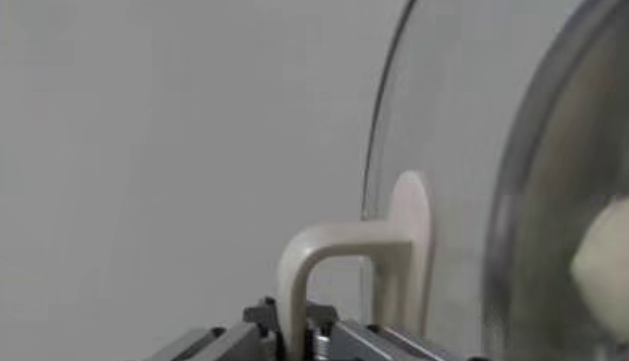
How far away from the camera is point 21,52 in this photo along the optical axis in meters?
0.486

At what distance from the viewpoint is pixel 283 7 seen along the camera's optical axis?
1.634ft

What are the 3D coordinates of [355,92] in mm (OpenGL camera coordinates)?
(37, 82, -508)

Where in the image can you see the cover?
(439, 187)

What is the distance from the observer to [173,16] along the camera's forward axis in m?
0.491

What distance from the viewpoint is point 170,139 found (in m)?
0.498

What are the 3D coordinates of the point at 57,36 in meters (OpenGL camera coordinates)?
(-0.246, 0.138, -0.485)

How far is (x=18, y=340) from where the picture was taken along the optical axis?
50.6 cm

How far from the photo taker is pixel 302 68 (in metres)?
0.503

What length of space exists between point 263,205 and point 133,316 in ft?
0.561

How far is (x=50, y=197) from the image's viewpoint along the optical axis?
0.496 meters

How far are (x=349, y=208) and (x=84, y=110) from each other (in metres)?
0.271

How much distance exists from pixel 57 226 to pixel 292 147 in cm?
24.4

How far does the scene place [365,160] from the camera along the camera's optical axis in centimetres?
51.2

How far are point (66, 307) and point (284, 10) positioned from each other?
35.8 centimetres
